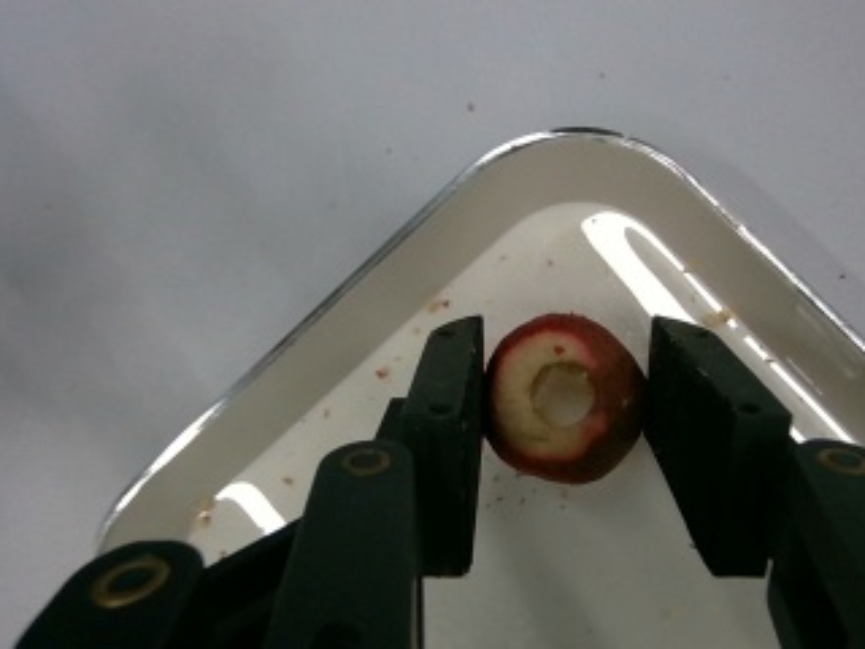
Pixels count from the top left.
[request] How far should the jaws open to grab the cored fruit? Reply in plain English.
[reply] 22mm
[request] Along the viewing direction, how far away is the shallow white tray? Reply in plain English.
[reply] The shallow white tray sits about 125mm away.
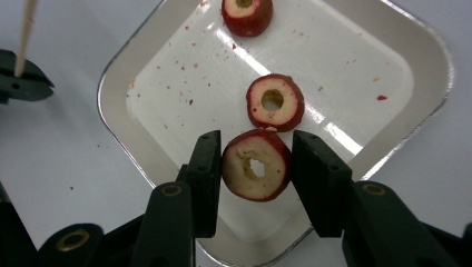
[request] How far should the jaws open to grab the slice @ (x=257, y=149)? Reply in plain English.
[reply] 23mm
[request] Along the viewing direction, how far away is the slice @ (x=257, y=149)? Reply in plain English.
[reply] The slice @ (x=257, y=149) sits about 83mm away.
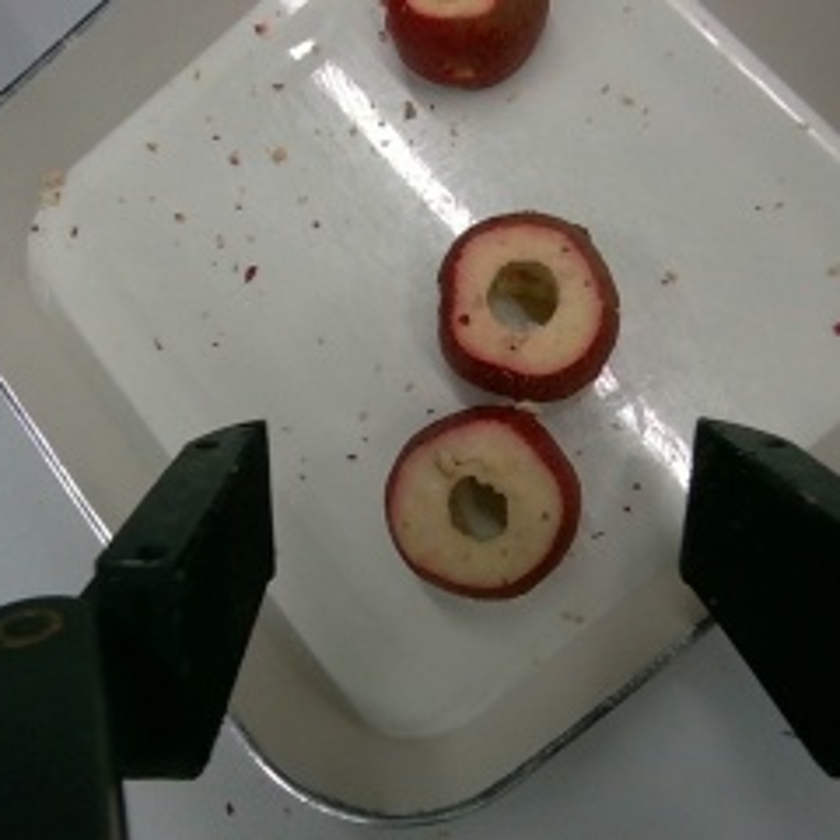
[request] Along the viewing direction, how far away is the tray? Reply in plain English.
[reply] The tray sits about 150mm away.
